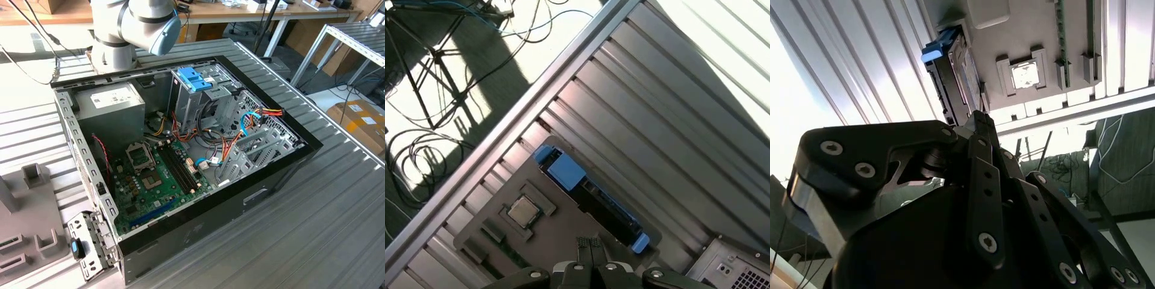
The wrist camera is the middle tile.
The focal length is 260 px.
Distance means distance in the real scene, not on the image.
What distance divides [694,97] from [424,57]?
1249 millimetres

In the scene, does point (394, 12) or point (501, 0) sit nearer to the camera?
point (394, 12)

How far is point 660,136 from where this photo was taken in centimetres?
38.3

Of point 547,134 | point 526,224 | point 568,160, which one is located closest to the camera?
point 568,160

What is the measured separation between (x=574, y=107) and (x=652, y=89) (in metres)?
0.119

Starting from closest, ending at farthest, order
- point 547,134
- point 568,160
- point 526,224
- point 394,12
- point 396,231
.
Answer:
point 568,160 → point 526,224 → point 547,134 → point 394,12 → point 396,231

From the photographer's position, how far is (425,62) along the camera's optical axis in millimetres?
1200

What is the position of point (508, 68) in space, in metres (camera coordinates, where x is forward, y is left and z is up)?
(1.228, 0.328, 0.362)

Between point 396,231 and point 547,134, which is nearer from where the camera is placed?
point 547,134

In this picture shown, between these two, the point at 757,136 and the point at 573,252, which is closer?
the point at 573,252

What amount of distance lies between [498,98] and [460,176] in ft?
3.008

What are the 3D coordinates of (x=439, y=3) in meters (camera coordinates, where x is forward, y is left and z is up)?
(1.192, 0.638, 0.653)

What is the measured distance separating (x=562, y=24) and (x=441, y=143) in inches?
31.67

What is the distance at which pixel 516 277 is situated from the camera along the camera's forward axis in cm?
9.9

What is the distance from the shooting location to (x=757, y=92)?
39.5cm

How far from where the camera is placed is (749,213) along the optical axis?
1.256 feet

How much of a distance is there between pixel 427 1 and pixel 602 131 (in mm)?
1270

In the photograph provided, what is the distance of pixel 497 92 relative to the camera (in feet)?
4.005

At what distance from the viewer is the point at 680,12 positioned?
396mm

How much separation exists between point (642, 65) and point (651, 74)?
18 millimetres

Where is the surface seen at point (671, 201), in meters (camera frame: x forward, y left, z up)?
(0.379, -0.138, -0.083)

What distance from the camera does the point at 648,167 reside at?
380 mm

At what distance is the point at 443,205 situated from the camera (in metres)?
0.364
